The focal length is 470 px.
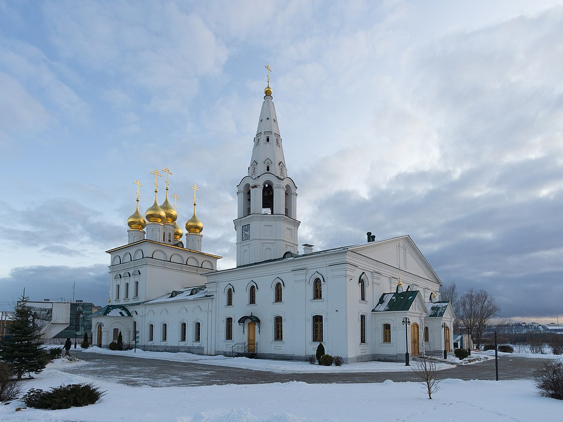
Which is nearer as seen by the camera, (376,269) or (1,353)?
(1,353)

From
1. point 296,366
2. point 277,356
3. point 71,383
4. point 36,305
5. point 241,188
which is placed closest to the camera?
point 71,383

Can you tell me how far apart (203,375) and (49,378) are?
618cm

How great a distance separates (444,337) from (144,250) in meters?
27.9

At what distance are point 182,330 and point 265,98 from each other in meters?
19.9

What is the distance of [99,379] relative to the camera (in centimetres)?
1888

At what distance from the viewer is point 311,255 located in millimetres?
28906

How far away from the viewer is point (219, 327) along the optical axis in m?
34.6

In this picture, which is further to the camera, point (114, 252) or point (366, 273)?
point (114, 252)

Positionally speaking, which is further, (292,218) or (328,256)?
(292,218)

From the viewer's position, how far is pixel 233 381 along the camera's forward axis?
18443 millimetres

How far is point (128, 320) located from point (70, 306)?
1397 inches

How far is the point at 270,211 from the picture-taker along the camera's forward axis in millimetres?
35898

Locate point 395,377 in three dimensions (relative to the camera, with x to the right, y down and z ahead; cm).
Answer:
(484, 707, 2001)

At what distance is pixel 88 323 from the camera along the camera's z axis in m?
72.8

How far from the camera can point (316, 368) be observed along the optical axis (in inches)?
933

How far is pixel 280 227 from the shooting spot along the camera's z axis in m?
33.9

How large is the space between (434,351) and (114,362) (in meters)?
20.5

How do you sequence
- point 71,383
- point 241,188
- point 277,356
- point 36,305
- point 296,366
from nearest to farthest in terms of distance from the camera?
1. point 71,383
2. point 296,366
3. point 277,356
4. point 241,188
5. point 36,305

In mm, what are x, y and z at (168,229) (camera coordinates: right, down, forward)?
(-11985, 1906, 49579)

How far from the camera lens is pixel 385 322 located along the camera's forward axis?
28862 mm

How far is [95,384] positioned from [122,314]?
28140 millimetres

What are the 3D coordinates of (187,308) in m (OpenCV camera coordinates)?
(-7.62, 7.84, 37.83)
